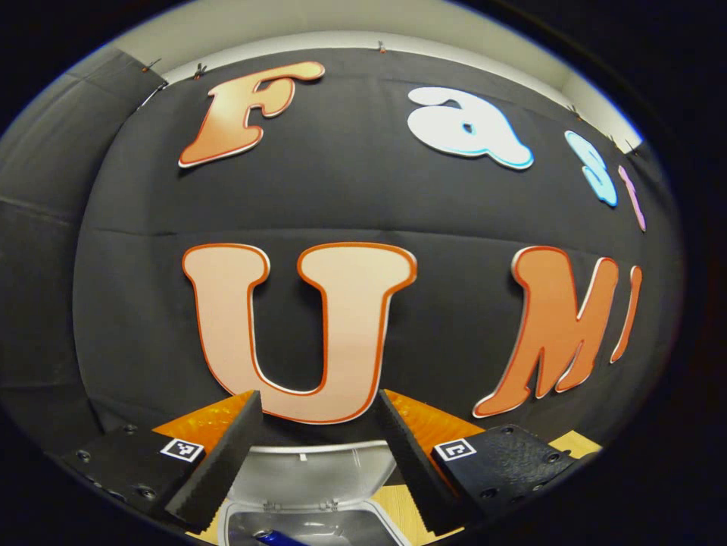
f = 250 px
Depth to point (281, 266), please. 30.9 centimeters
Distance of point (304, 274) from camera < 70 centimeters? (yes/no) yes
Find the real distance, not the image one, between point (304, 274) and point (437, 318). 18.5 centimeters
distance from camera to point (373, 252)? 28.3 centimeters
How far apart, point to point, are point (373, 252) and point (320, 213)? 10.1 centimeters
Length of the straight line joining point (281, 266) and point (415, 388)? 27.5 centimeters
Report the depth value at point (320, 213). 31.6 centimeters
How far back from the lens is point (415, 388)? 30.6 centimeters
